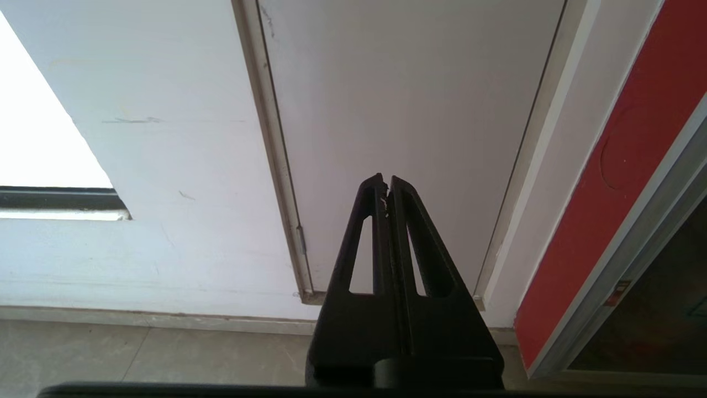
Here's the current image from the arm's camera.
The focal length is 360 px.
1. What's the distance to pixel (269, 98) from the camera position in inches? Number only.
28.2
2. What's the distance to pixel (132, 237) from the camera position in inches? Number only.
39.1
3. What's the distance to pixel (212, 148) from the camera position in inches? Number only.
30.4
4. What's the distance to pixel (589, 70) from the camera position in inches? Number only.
23.6
